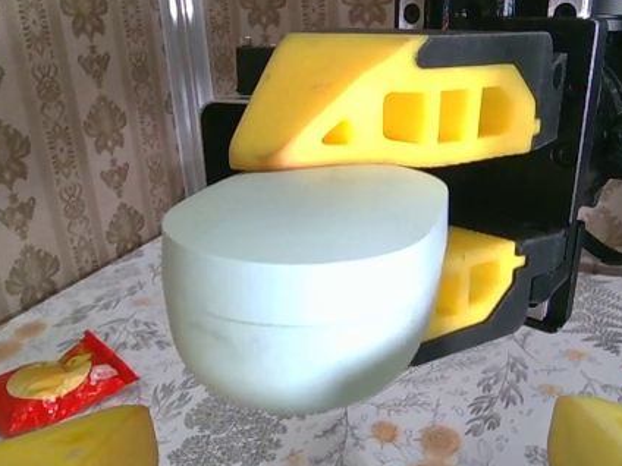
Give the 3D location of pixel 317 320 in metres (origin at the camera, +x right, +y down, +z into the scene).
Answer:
(0.001, 0.011, 0.071)

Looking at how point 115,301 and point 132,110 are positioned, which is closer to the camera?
point 115,301

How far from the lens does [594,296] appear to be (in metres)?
0.56

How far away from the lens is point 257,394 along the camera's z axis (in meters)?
0.08

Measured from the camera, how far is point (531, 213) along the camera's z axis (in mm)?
149

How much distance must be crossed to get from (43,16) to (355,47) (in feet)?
1.99

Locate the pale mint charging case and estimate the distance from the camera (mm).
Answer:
[299,309], 70 mm

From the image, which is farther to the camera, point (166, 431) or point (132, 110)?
point (132, 110)

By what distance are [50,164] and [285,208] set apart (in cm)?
62.2

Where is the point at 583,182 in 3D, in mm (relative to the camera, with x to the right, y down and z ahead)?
(70, -13, 143)

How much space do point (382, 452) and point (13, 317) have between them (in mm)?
430

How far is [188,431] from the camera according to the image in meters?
0.42

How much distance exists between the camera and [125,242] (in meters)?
0.75

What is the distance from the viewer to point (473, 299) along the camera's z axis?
13.2cm

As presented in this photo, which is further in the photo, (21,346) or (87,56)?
(87,56)

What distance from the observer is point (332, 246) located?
72 millimetres

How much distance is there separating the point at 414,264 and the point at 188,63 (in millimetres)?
764

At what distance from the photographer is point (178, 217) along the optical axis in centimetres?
8.1
